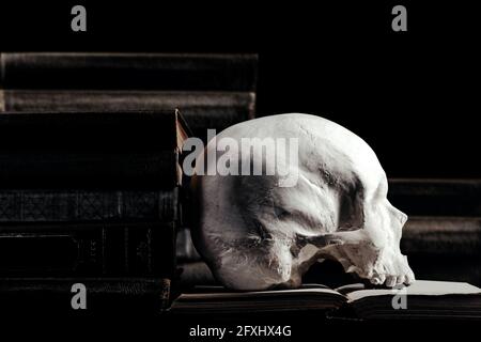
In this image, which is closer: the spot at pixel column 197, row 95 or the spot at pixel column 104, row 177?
spot at pixel column 104, row 177
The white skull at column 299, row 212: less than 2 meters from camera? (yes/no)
Yes
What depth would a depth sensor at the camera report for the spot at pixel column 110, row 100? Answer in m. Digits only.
1.40
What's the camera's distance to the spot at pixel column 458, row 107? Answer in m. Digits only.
1.46
